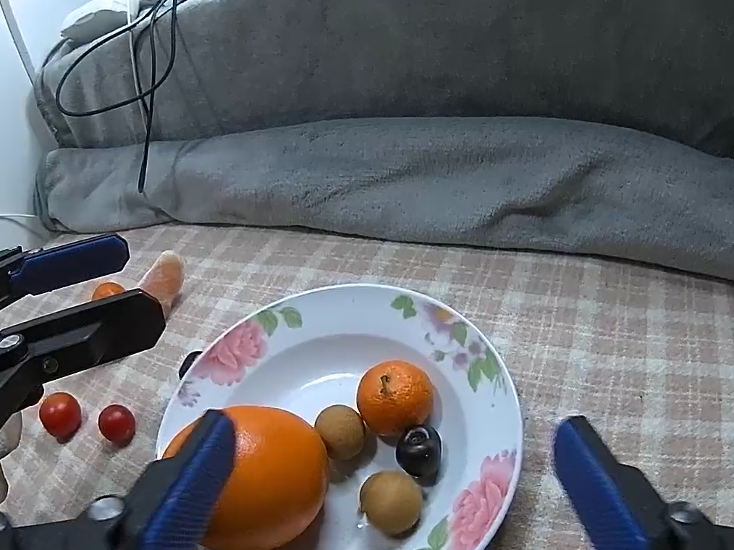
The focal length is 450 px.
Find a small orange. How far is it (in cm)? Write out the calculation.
Location: (394, 394)
Opposite edges: (359, 410), (430, 381)
Apparent span = sqrt((430 - 359)^2 + (410 - 381)^2) = 77 px
Physical span ≈ 3.5 cm
Depth = focal length * physical span / apparent span = 450 * 3.5 / 77 = 20.5 cm
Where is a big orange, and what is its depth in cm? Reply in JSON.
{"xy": [278, 482], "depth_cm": 15.2}
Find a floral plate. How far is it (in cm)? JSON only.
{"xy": [302, 354], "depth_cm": 24.7}
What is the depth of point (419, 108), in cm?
30.6
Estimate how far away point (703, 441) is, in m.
0.181
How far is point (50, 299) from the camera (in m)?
0.362
